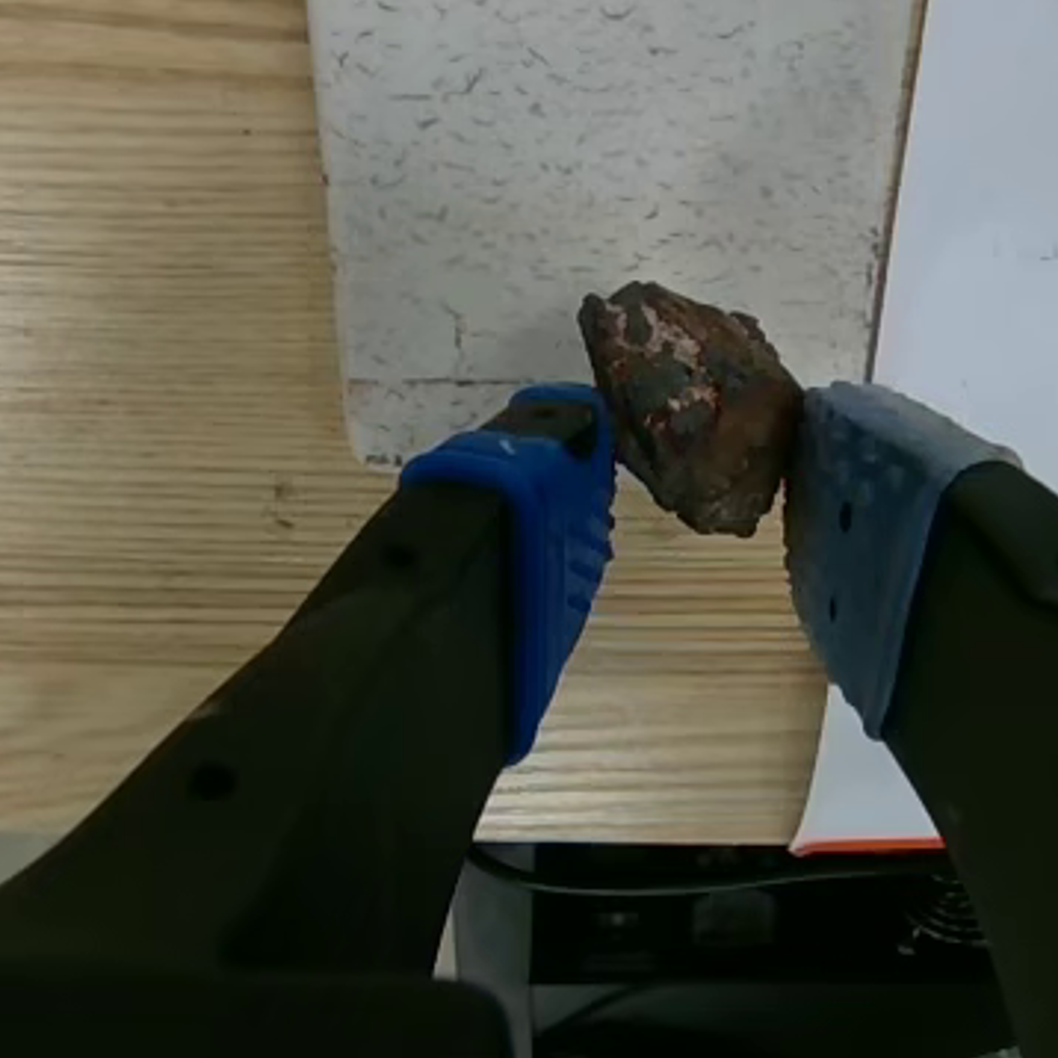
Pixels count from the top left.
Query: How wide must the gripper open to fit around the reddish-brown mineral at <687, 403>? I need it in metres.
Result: 0.021 meters.
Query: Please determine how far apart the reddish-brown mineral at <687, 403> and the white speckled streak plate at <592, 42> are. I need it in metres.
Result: 0.039 meters.
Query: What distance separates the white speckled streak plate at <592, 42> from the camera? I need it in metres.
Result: 0.117 meters.
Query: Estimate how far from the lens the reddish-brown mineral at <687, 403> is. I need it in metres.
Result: 0.127 meters.
